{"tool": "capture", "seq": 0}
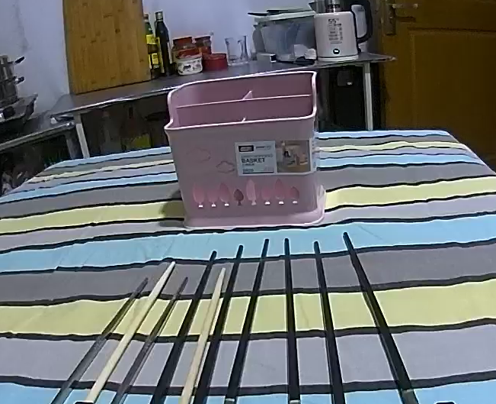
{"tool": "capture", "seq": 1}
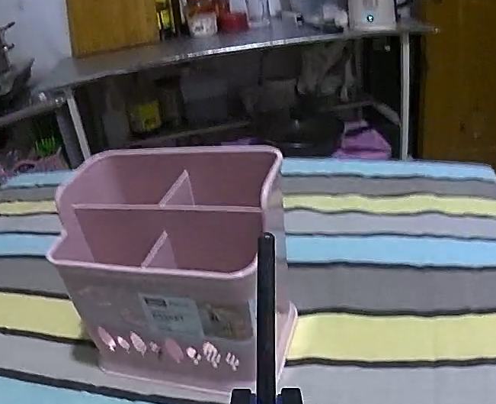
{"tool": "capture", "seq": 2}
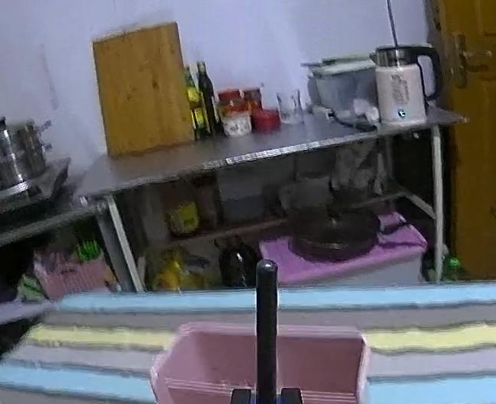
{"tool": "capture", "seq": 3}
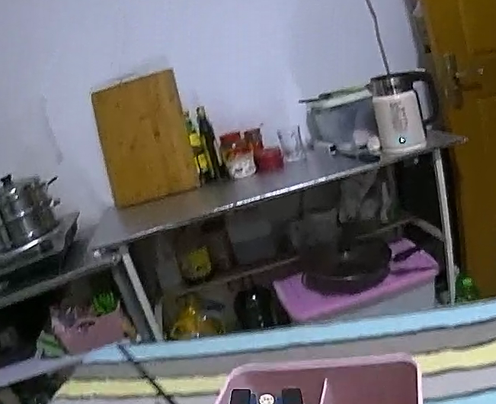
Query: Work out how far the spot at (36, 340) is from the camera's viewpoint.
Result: Roughly 1.40 m.
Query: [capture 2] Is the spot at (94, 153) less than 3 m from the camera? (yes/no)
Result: Yes.
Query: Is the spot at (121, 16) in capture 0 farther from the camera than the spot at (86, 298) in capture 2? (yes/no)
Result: Yes.
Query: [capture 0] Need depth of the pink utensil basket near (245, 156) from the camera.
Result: Roughly 0.45 m.
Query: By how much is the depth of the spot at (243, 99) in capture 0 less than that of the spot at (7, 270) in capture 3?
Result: 0.79 m.
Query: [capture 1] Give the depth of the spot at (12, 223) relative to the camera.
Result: Roughly 0.58 m.
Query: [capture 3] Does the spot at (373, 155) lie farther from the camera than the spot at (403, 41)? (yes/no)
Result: No.
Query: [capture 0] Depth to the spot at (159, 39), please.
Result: Roughly 1.78 m.
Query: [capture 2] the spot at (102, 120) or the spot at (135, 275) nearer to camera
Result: The spot at (135, 275).
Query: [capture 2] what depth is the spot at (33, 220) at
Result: Roughly 1.28 m.
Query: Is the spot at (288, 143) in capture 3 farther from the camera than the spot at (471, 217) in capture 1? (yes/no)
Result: Yes.
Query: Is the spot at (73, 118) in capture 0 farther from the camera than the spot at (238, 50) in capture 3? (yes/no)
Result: No.
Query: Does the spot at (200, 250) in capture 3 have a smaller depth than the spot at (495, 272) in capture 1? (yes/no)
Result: No.
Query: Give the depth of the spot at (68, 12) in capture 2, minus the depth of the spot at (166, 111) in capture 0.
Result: -0.29 m.
